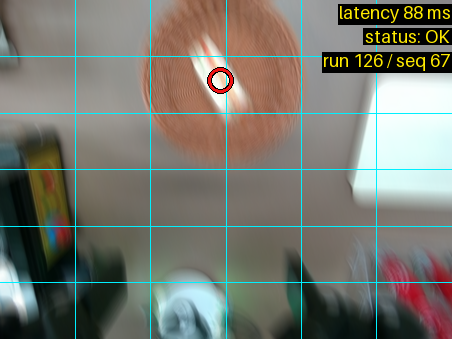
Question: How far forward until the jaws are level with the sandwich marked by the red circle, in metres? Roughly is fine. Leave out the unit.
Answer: 0.31

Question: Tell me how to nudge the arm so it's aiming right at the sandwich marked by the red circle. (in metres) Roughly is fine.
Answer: right: 0.00, up: 0.15

